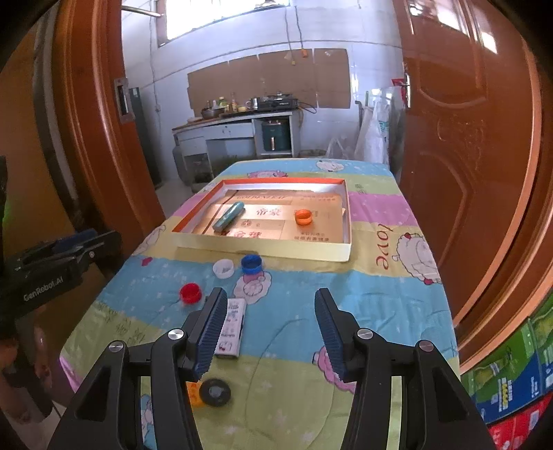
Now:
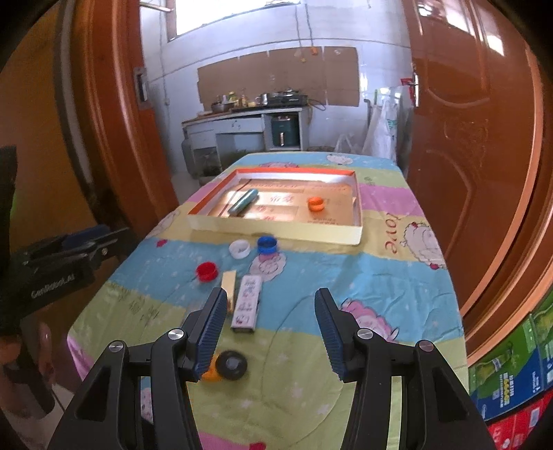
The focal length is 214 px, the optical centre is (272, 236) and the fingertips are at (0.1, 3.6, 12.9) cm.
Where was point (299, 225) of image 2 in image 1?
[285, 241]
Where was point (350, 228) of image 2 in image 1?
[339, 243]
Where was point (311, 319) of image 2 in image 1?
[296, 345]
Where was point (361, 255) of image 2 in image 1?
[350, 273]
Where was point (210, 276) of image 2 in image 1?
[193, 298]
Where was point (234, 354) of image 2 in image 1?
[217, 383]
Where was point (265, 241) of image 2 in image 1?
[250, 260]
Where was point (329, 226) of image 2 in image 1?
[316, 242]
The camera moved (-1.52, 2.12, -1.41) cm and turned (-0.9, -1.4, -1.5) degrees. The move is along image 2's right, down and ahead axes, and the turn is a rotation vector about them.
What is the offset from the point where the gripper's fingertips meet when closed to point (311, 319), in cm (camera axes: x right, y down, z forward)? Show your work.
Same point in image 1: (296, 345)
Lens distortion: too large to triangulate
Estimated depth ≈ 21.8 cm
Right of the camera ≈ 4.3 cm
Down from the camera ≈ 9.0 cm
Offset = (right, down, depth) - fingertips = (4.3, 9.0, 21.8) - (0.1, 3.6, 12.9) = (4.2, 5.4, 8.9) cm
If I closed now, would that point be between the fingertips? no
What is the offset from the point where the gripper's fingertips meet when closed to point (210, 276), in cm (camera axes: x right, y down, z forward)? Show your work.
Same point in image 1: (193, 298)
Lens distortion: too large to triangulate
Estimated depth ≈ 27.5 cm
Right of the camera ≈ -8.3 cm
Down from the camera ≈ 5.2 cm
Offset = (right, down, depth) - fingertips = (-8.3, 5.2, 27.5) - (0.1, 3.6, 12.9) = (-8.4, 1.6, 14.6) cm
If I closed now, would that point be between the fingertips? no
